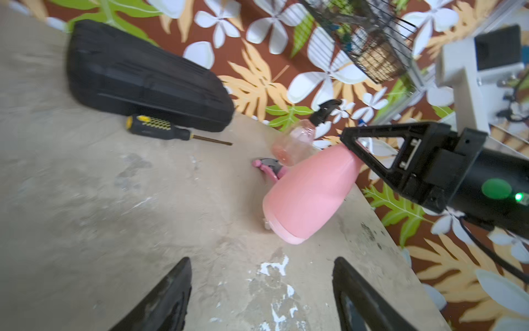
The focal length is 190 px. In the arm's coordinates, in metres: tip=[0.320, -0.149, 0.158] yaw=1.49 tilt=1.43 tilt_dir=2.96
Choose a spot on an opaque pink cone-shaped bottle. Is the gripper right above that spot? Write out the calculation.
Opaque pink cone-shaped bottle: at (309, 189)
Going straight down, the gripper lands: below the image
Error right in the image ≈ 0.082 m
Error up in the image ≈ 0.117 m
Image right, in the arm's axes = (cos(yaw), sin(yaw)) = (cos(1.49), sin(1.49)) = (0.081, 0.997)
Image up, in the arm's axes = (-sin(yaw), cos(yaw)) = (-0.997, 0.081)
Move = error right · image right + error up · image up = 0.082 · (0.081, 0.997) + 0.117 · (-0.997, 0.081) = (-0.110, 0.091) m
New position = tip + move = (0.320, -0.149) + (-0.110, 0.091) = (0.210, -0.058) m
Distance to move = √((-0.110)² + 0.091²) = 0.143 m
Lined up (within 0.02 m)? 0.143 ≥ 0.02, so no
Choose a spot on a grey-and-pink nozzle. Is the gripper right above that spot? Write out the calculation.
Grey-and-pink nozzle: at (270, 166)
Going straight down, the gripper lands: below the image
Error right in the image ≈ 0.107 m
Error up in the image ≈ 0.290 m
Image right, in the arm's axes = (cos(yaw), sin(yaw)) = (cos(1.49), sin(1.49)) = (0.081, 0.997)
Image up, in the arm's axes = (-sin(yaw), cos(yaw)) = (-0.997, 0.081)
Move = error right · image right + error up · image up = 0.107 · (0.081, 0.997) + 0.290 · (-0.997, 0.081) = (-0.280, 0.130) m
New position = tip + move = (0.320, -0.149) + (-0.280, 0.130) = (0.040, -0.019) m
Distance to move = √((-0.280)² + 0.130²) = 0.309 m
Lined up (within 0.02 m)? 0.309 ≥ 0.02, so no
